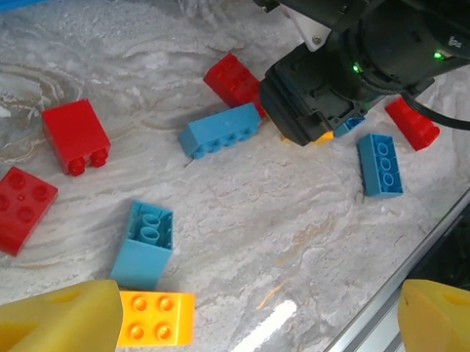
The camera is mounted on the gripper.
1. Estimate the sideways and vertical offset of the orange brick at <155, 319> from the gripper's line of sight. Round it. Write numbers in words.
Six centimetres to the left; twelve centimetres down
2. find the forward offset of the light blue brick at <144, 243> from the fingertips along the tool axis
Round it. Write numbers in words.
Thirteen centimetres
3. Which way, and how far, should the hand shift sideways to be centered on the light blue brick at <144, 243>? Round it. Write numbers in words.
Seven centimetres to the left
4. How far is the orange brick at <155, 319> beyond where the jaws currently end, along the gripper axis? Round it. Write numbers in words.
Ten centimetres
